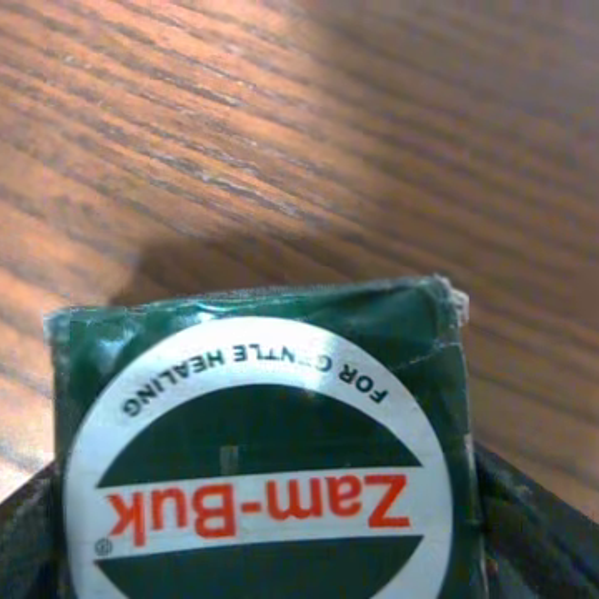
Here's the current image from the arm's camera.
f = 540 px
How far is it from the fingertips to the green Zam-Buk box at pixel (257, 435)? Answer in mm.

27 mm

